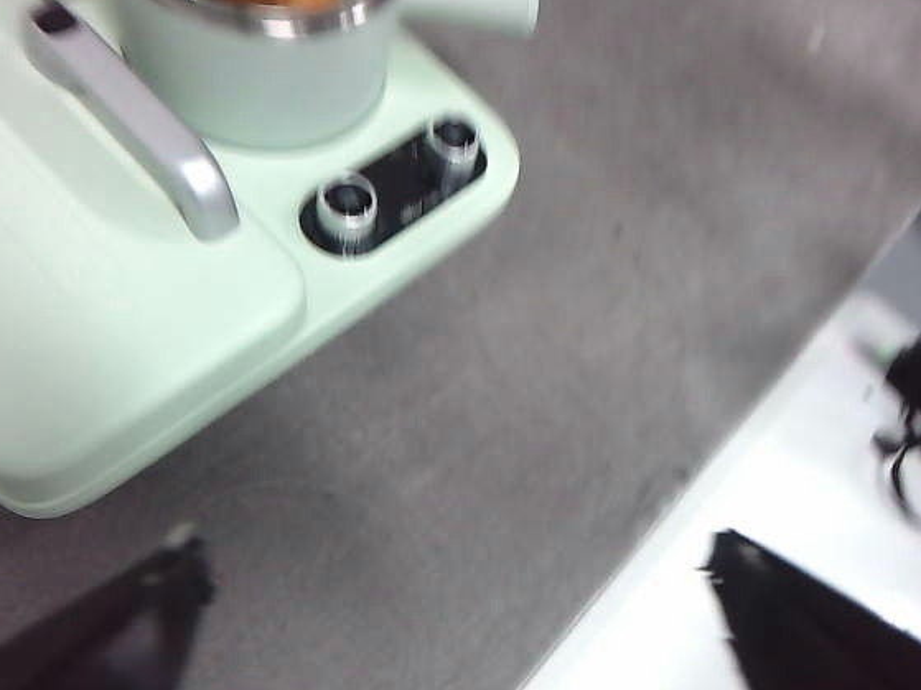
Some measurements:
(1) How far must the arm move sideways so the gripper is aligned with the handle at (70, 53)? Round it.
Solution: 7 inches left
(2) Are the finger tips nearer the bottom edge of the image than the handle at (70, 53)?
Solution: yes
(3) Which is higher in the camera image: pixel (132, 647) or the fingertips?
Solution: the fingertips
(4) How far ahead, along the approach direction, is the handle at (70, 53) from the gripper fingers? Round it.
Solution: 11 inches
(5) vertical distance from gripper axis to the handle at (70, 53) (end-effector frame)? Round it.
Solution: 4 inches up
